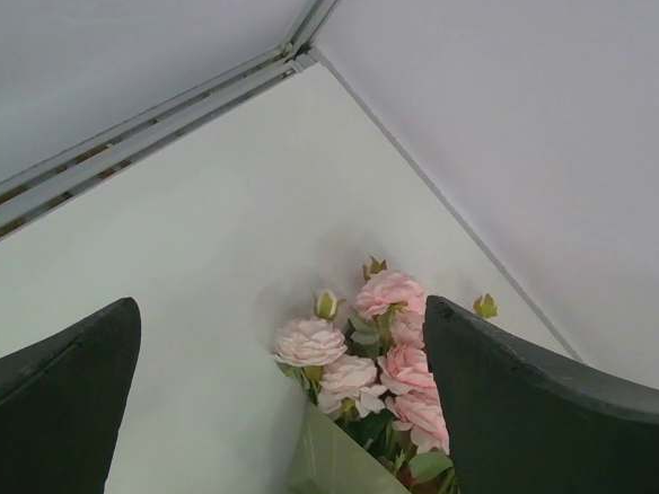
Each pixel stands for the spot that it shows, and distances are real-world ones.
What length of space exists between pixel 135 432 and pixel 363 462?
199 mm

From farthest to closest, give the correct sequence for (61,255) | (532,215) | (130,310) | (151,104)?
1. (532,215)
2. (151,104)
3. (61,255)
4. (130,310)

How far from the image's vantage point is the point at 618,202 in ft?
2.056

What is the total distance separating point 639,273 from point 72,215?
2.243ft

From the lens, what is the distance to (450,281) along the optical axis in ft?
2.222

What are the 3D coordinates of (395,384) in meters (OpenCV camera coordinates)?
(0.063, 0.133, 0.476)

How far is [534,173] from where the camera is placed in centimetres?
66.3

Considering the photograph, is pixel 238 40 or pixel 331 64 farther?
pixel 331 64

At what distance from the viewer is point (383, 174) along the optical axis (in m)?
0.691

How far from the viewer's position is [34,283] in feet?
1.308

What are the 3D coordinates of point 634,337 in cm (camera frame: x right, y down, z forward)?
(42.7, 12.8, 71.7)

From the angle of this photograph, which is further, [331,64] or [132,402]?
[331,64]

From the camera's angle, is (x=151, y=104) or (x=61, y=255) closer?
(x=61, y=255)

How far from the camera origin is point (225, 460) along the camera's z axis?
0.429 m

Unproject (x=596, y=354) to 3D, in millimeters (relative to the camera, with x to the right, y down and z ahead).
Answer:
(402, 164, 767)

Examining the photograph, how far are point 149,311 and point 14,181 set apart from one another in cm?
19.4

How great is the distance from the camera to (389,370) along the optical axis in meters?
0.481

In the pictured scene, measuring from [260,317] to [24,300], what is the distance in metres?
0.221

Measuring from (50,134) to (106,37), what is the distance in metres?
0.120

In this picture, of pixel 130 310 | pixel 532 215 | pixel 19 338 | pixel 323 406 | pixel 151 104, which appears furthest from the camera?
pixel 532 215

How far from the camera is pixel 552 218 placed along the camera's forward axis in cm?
68.4

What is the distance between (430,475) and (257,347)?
8.12 inches

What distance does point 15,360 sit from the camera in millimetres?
90
